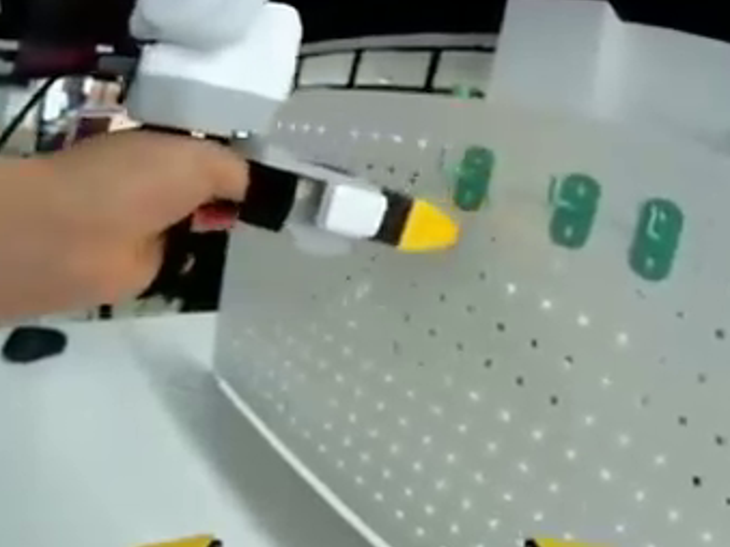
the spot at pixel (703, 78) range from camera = 76.5 in
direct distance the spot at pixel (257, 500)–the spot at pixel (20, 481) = 9.1 in
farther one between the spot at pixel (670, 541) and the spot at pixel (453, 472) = the spot at pixel (453, 472)
